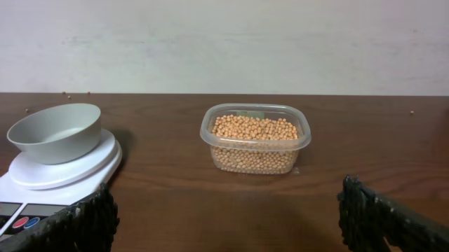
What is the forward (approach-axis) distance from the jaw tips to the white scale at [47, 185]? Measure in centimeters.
16.2
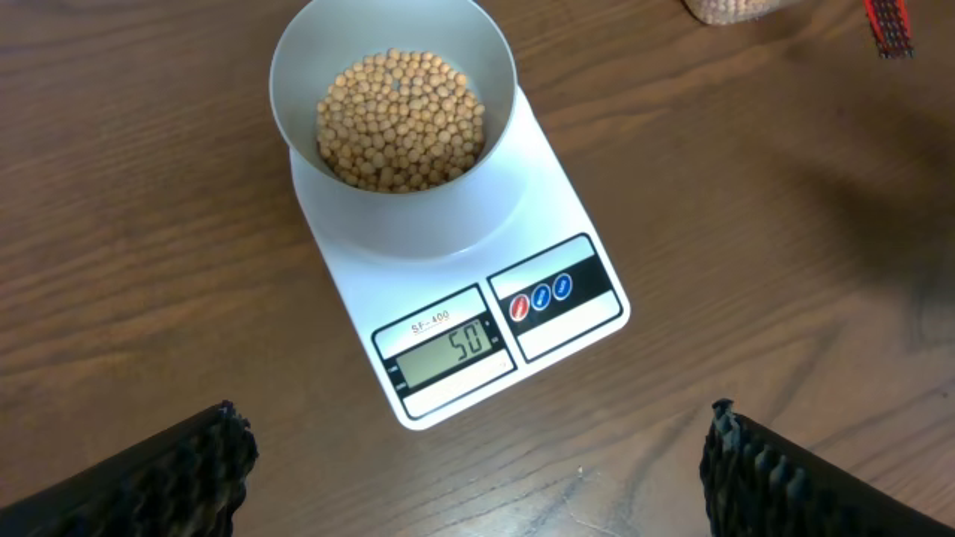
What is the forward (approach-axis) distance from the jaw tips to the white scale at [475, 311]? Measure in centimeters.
17.1
